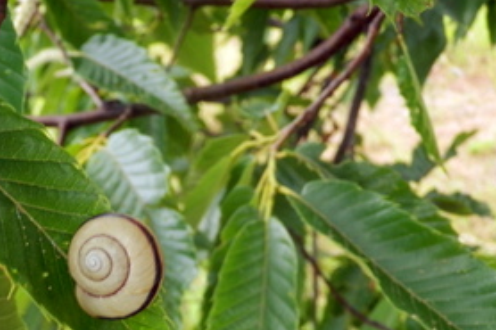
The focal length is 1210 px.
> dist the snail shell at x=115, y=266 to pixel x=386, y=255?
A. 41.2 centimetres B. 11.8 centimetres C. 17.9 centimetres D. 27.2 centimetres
C. 17.9 centimetres
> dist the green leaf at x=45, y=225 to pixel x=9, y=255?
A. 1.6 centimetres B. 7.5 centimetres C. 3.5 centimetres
A. 1.6 centimetres
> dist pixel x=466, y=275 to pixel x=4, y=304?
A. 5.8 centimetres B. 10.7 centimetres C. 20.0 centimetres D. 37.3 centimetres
C. 20.0 centimetres
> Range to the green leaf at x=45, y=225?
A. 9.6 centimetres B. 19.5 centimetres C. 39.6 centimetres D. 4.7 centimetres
C. 39.6 centimetres
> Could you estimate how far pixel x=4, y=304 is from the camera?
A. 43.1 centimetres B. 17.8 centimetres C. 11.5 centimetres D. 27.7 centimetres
A. 43.1 centimetres
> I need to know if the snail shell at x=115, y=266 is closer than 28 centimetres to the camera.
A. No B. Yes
A. No
